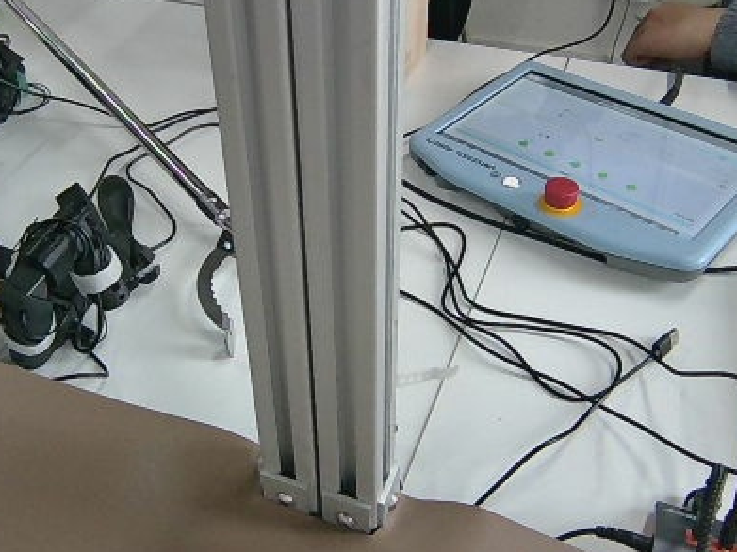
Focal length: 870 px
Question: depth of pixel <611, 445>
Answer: 62.0 cm from the camera.

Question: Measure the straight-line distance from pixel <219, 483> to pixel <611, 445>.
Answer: Approximately 29.1 cm.

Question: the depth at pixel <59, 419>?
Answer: Estimated at 49.9 cm.

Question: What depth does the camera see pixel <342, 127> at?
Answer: Depth: 29.7 cm.

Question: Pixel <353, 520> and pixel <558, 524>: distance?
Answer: 18.8 cm

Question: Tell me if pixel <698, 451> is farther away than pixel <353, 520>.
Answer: yes

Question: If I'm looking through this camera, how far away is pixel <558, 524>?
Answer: I'd say 57.2 cm.

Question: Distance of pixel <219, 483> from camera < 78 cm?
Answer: yes

